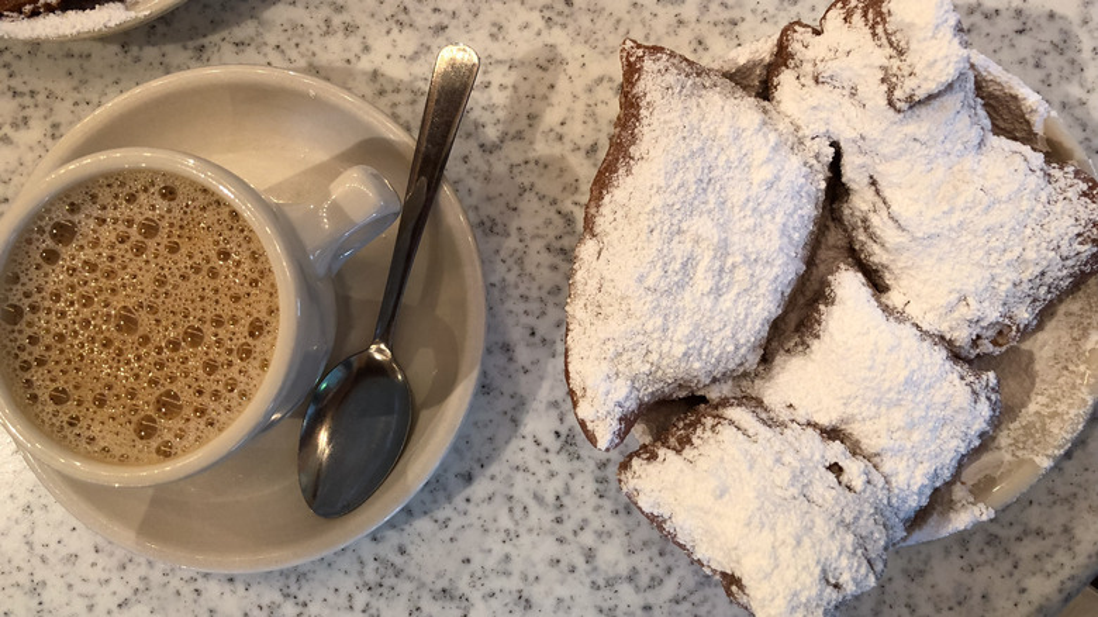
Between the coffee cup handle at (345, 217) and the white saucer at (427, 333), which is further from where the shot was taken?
white saucer
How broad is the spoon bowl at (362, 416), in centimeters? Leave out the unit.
3.0
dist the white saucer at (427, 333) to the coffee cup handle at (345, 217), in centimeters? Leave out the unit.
5.8
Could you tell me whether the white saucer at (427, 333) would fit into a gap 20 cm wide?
yes
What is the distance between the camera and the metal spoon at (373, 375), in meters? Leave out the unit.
0.339
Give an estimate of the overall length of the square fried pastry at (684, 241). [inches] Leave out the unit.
4.0
